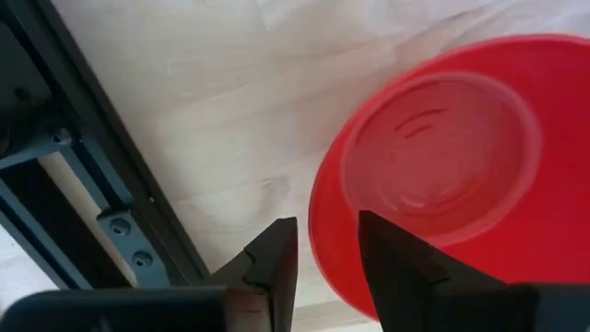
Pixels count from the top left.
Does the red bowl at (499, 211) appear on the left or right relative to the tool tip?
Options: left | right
right
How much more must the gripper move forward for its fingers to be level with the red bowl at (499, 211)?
18 mm
